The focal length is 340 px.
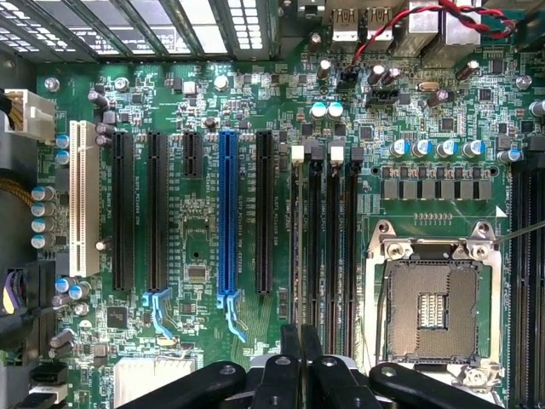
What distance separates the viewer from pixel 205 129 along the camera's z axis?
19.5cm

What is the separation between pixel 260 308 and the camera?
19.5 cm

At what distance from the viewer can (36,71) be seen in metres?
0.198

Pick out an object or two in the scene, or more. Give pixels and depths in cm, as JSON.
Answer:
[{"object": "motherboard", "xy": [204, 256], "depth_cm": 19.6}]

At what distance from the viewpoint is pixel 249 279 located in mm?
195

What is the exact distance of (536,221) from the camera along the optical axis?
7.23 inches

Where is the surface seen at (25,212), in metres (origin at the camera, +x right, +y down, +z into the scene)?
(-0.144, 0.002, 0.194)

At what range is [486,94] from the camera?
7.41 inches

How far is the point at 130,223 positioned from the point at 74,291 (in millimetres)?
50

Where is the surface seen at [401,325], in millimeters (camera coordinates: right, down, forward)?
(74, 67, 190)

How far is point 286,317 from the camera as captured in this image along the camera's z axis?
19.4 cm

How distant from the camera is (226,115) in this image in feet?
0.636

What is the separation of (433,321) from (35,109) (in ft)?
0.816

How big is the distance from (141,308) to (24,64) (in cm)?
15.9

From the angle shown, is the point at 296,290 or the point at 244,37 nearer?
the point at 244,37

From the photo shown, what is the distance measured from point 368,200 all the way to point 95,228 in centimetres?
15.7
